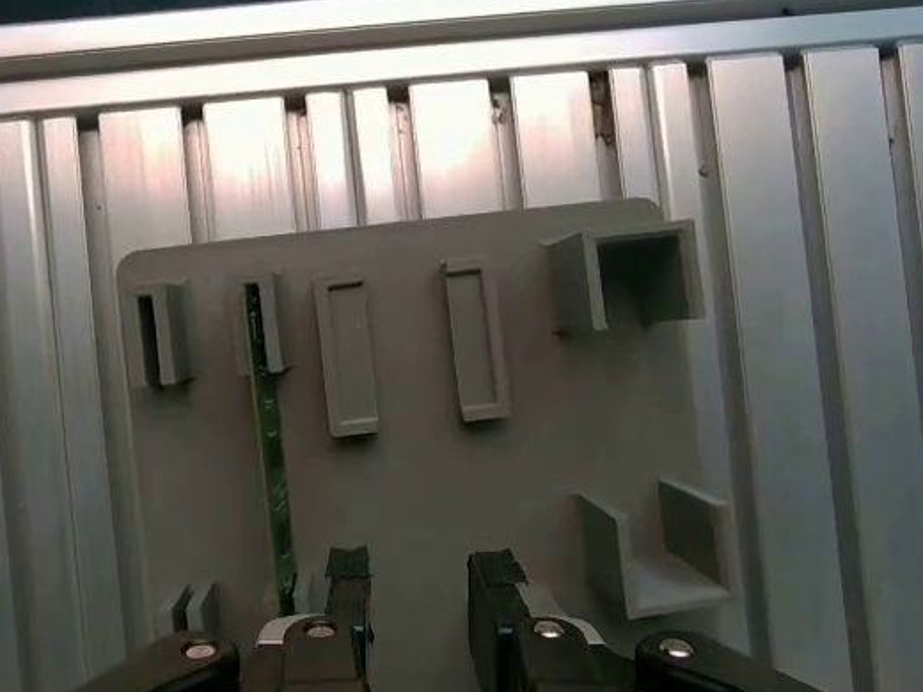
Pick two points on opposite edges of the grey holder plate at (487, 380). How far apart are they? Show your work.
Actual span ≈ 20.8 cm
Edge pixels: (142, 504), (695, 445)
Span in pixels = √((695 − 142)² + (504 − 445)²) = 556 px
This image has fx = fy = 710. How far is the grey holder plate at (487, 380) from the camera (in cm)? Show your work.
Depth = focal length × actual span ÷ span in pixels = 710 × 20.8 ÷ 556 = 26.6 cm
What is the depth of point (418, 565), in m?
0.259
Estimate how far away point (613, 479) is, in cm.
26.3
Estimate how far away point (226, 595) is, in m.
0.257
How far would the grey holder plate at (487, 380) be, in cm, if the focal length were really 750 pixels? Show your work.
Depth = focal length × actual span ÷ span in pixels = 750 × 20.8 ÷ 556 = 28.1 cm
